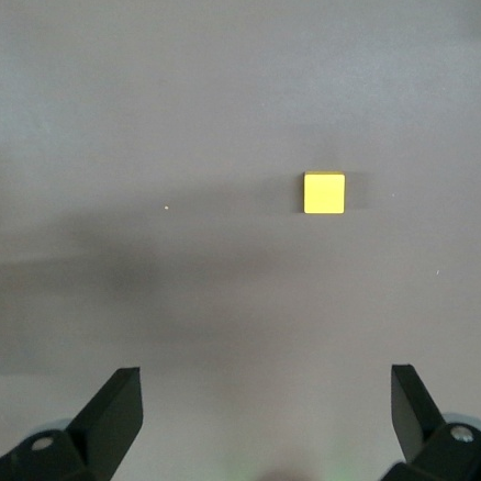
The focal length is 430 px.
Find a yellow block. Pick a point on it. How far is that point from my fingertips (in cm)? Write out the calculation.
Where the fingertips would meet: at (266, 373), depth ≈ 16.4 cm
Yellow block: at (325, 187), depth ≈ 53.0 cm
Ahead = object depth - fingertip depth = 53.0 - 16.4 = 36.6 cm
Right of the fingertips ≈ 4.9 cm
Down from the fingertips ≈ -9.9 cm
Distance = √(ahead² + right² + down²) = √(36.6² + 4.9² + (-9.9)²) = 38.2 cm
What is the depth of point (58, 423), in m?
0.675
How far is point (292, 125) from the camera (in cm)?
56.3
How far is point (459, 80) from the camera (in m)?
0.543
